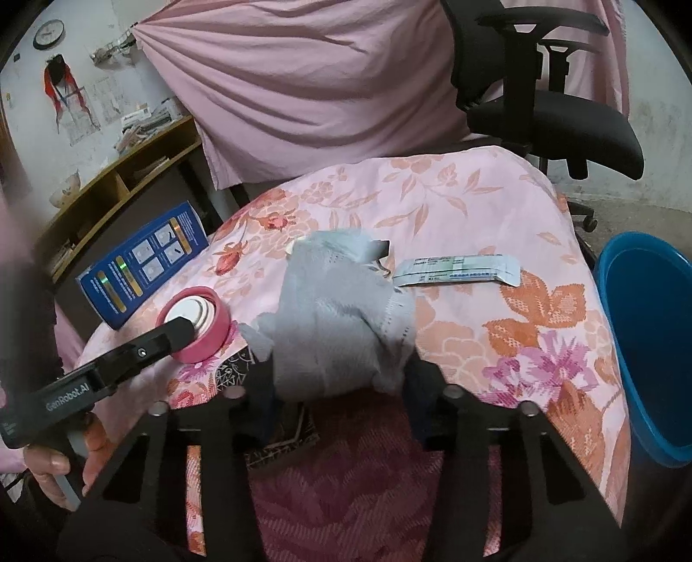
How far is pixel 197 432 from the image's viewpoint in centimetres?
6.1

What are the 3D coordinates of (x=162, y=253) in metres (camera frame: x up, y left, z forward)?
(0.027, 0.224, 0.278)

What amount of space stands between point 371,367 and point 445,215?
0.449 feet

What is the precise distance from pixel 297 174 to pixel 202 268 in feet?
2.885

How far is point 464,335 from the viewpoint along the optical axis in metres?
0.117

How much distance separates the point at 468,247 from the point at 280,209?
188 mm

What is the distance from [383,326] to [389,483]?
0.066 metres

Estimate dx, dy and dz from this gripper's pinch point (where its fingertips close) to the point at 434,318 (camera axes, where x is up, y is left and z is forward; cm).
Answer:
(1.4, -4.7, 0.3)

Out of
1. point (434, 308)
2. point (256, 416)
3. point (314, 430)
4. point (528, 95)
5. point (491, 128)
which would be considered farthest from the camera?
point (491, 128)

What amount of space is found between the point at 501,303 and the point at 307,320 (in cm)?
9.9

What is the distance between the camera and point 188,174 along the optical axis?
122.9 cm

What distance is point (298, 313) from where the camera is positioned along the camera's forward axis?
97mm

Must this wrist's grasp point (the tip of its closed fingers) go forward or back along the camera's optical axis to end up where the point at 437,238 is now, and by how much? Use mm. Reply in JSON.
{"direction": "forward", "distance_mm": 44}

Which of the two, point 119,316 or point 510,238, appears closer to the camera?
point 510,238

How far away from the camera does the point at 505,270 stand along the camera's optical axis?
130 millimetres

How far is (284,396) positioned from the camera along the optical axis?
8.8 centimetres

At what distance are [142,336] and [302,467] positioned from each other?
114mm

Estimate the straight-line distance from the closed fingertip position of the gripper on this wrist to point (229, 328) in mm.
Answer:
92

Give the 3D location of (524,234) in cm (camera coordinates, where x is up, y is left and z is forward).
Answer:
(2.6, -11.8, 14.0)

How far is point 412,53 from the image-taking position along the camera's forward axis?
0.609 metres

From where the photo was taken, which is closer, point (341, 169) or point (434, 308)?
point (434, 308)

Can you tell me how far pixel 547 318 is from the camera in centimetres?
10.2

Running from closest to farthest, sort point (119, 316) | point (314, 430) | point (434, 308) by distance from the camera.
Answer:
point (314, 430)
point (434, 308)
point (119, 316)

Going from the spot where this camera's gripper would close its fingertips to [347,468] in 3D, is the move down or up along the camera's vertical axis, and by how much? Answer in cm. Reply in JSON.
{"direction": "down", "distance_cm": 4.4}

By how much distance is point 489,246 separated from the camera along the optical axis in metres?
0.147

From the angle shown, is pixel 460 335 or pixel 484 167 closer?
pixel 460 335

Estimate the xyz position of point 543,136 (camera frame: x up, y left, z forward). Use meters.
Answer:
(0.239, -0.350, 0.311)
